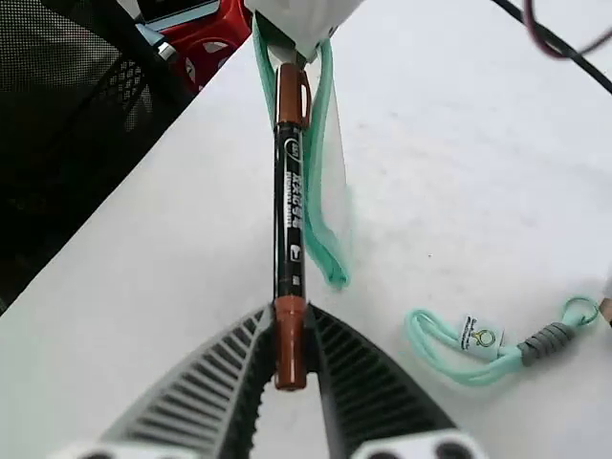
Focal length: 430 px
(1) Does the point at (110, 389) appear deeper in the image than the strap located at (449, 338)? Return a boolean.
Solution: true
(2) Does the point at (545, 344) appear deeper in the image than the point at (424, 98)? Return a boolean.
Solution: false
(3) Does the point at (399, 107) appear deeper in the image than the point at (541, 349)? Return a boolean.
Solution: true
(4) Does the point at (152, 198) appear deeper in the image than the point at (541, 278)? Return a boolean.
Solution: true
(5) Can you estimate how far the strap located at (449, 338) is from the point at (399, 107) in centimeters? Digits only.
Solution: 24.1
